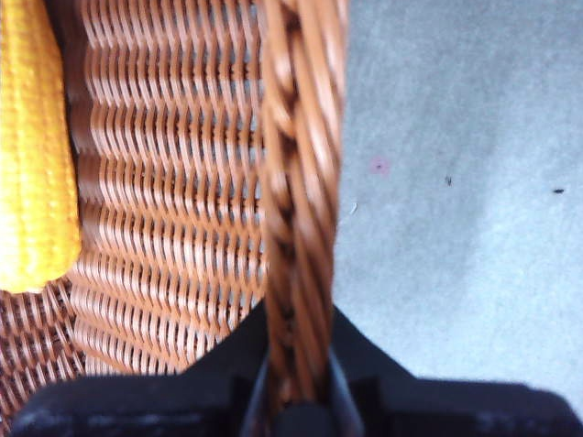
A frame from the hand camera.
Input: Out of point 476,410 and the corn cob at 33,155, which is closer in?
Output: Point 476,410
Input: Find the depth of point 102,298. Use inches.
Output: 8.1 in
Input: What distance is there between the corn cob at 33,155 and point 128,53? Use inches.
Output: 2.4 in
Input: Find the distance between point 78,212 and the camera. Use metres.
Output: 0.202 m
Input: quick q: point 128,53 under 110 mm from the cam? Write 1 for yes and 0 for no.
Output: 0
